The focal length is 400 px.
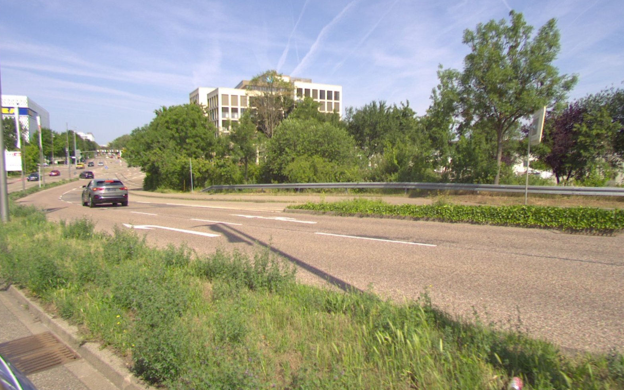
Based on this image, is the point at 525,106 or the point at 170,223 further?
the point at 525,106

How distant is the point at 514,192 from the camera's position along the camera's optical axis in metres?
17.0

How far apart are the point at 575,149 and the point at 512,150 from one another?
17.2 feet

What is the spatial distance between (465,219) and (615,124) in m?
31.8

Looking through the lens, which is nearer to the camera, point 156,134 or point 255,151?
point 255,151

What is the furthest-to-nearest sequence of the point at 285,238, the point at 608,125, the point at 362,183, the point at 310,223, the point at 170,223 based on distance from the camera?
the point at 608,125 > the point at 362,183 > the point at 170,223 > the point at 310,223 > the point at 285,238

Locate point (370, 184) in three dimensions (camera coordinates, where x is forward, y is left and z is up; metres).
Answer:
(25.43, -3.77, 0.66)

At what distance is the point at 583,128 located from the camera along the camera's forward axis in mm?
30918

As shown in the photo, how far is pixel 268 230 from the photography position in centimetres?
1075

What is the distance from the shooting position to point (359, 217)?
41.5 ft

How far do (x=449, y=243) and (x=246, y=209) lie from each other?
13.4 m

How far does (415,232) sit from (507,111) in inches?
365

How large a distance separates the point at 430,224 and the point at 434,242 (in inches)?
121

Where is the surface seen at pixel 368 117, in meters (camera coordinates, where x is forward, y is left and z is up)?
(42.62, -6.15, 8.22)

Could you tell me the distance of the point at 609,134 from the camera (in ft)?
97.9

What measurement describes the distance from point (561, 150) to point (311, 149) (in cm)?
2227

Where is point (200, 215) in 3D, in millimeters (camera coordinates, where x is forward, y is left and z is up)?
(16852, 4678, -836)

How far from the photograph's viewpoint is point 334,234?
9.70 metres

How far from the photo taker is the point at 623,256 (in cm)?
609

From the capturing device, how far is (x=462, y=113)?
1999 centimetres

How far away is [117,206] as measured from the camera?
67.3ft

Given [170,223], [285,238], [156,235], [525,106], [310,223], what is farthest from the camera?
[525,106]

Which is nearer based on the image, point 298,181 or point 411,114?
point 298,181
